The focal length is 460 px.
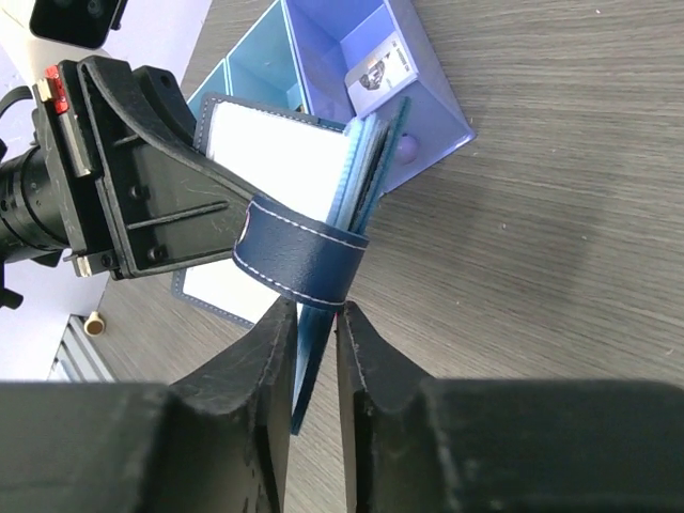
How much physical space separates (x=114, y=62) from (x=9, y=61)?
485 mm

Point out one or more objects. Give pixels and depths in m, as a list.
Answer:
- looped snap strap [302, 255]: 0.126 m
- navy cover [310, 358]: 0.133 m

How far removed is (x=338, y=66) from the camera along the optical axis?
14.76 inches

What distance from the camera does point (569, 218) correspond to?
0.253m

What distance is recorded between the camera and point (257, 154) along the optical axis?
0.173 meters

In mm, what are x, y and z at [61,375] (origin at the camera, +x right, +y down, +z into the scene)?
(-419, 178, 668)

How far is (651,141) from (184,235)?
23.2cm

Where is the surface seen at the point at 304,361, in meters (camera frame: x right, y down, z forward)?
(-0.011, 0.030, 0.132)

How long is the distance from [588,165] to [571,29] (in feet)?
0.290

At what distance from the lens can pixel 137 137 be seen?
19.5cm

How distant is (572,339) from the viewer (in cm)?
23.8

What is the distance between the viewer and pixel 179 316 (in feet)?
1.613

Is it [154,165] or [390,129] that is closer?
[390,129]

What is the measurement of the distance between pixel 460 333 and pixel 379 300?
0.211ft

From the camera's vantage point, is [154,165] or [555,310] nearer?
[154,165]

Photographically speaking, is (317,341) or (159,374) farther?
(159,374)

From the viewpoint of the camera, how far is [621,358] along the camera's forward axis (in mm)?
222

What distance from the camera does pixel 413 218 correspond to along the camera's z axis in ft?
1.050
